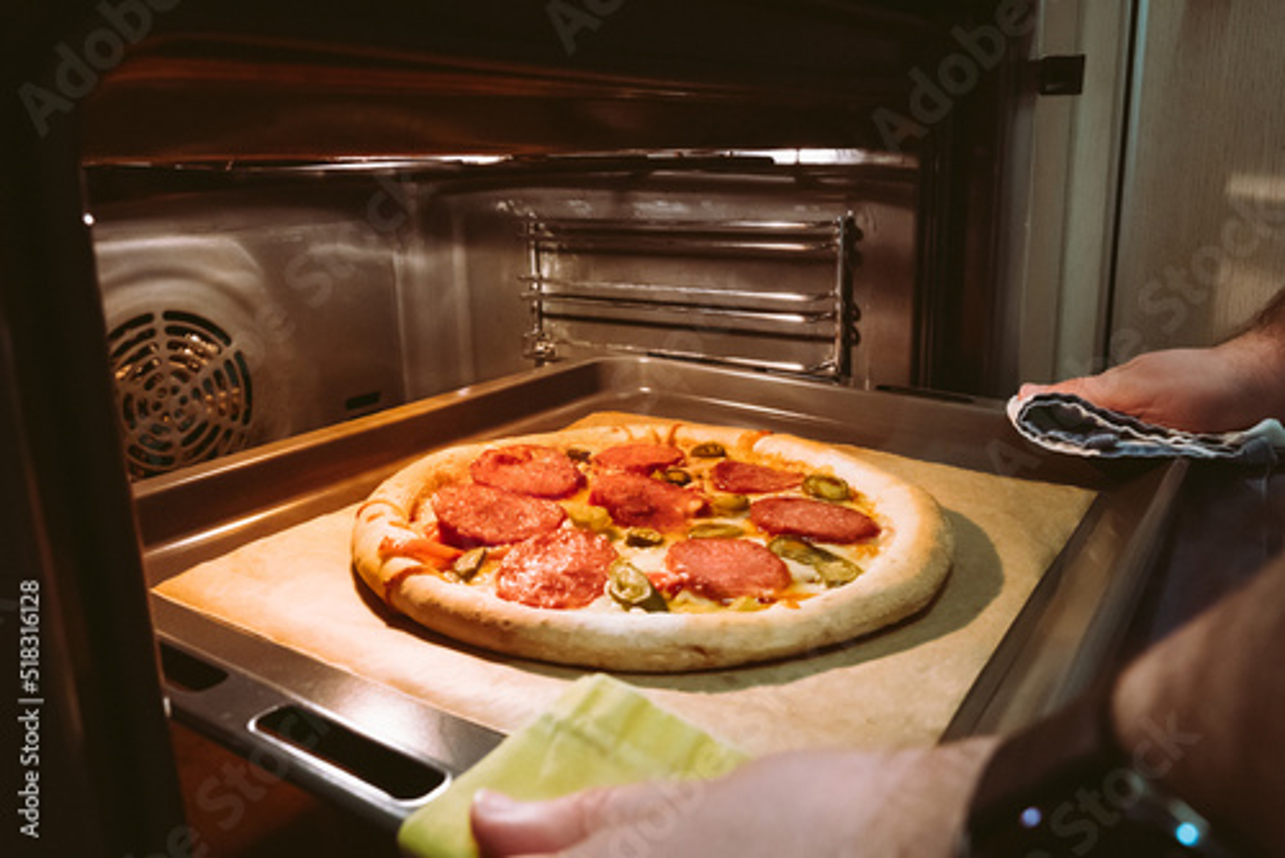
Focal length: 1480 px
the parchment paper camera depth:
22.5 inches
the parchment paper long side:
13.8 inches
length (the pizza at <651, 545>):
10.8 inches
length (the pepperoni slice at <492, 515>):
2.5 inches
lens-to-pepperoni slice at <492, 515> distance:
27.7 inches
